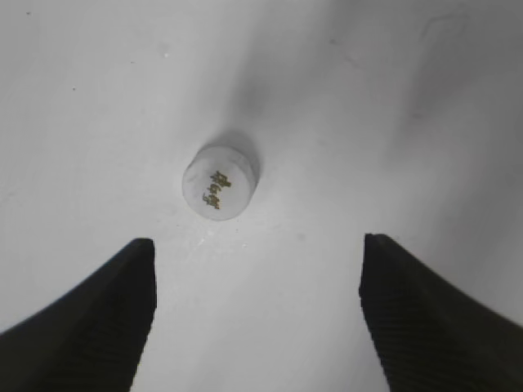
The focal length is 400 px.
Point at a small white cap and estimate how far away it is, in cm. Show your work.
Position in the image: (218, 184)
Endpoints: (199, 213), (240, 153)
Span in the image = √((240 - 199)² + (213 - 153)²) = 73 px
Physical span ≈ 3.0 cm
Depth = focal length × physical span / span in the image = 400 × 3.0 / 73 = 16.4 cm
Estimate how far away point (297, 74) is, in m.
0.158
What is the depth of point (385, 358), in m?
0.104
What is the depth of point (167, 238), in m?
0.191
